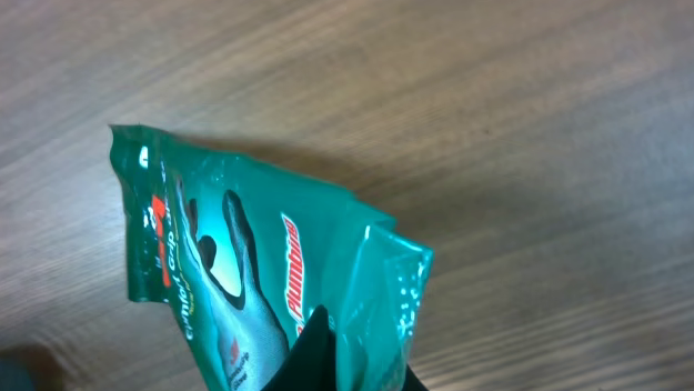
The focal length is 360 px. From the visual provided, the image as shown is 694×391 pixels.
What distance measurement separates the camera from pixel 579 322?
0.768 ft

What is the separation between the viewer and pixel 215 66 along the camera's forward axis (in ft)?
0.976

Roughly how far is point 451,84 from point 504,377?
20.6 cm

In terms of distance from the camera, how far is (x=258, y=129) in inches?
11.26

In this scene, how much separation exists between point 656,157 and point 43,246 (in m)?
0.479

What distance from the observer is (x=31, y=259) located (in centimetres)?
31.1

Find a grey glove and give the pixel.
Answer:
(241, 263)

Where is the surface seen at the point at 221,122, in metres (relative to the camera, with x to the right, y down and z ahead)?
(-0.102, -0.059, 0.292)

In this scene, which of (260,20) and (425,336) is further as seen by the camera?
(260,20)

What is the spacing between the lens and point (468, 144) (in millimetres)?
257

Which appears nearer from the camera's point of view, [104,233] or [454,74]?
[454,74]

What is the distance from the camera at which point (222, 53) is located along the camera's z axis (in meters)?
0.297

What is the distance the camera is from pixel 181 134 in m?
0.297

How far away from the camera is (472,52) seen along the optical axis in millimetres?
263

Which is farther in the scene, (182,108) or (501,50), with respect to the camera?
(182,108)

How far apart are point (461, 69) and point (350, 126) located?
0.091 m

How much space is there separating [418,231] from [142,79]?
26.4 cm

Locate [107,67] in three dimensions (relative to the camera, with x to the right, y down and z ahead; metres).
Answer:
(-0.212, -0.113, 0.316)
